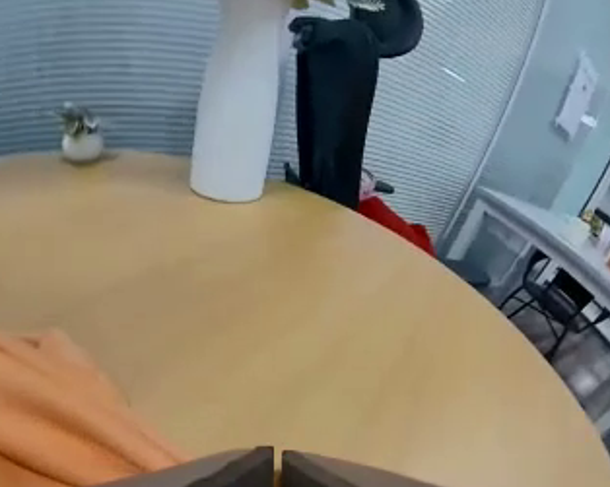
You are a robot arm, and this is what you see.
[INFO] pixel of the black chair: (340, 80)
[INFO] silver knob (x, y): not in frame
[INFO] pixel of the small potted plant: (78, 138)
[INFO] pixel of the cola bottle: no cola bottle in this image
